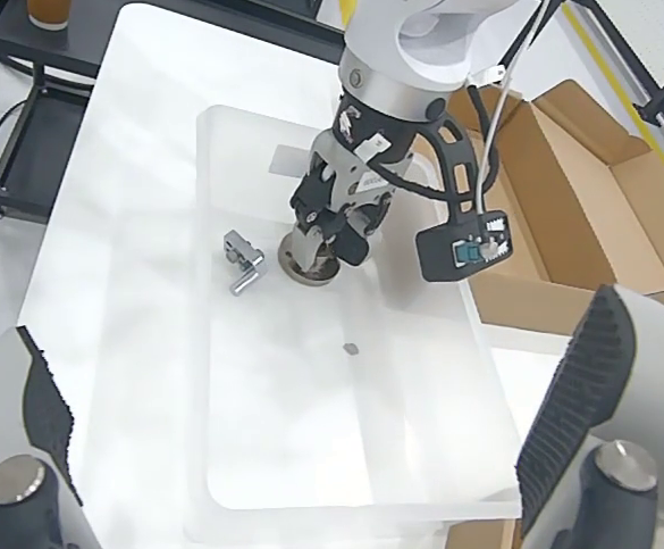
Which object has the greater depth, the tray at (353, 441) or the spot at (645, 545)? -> the tray at (353, 441)
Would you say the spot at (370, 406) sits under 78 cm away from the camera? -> yes
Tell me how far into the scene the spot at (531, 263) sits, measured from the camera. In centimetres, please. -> about 58.5 cm
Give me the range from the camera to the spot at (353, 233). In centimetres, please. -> about 41.3 cm
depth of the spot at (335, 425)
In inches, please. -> about 14.7 in
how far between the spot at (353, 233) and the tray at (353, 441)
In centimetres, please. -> about 14.9 cm
